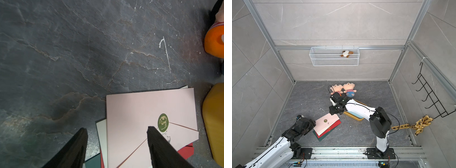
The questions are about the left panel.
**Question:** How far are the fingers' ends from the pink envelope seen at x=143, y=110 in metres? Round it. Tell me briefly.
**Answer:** 0.08 metres away.

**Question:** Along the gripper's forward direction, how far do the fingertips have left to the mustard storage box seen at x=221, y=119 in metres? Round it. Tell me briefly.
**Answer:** Approx. 0.09 metres.

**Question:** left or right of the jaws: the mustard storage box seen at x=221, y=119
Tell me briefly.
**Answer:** Easy: right.

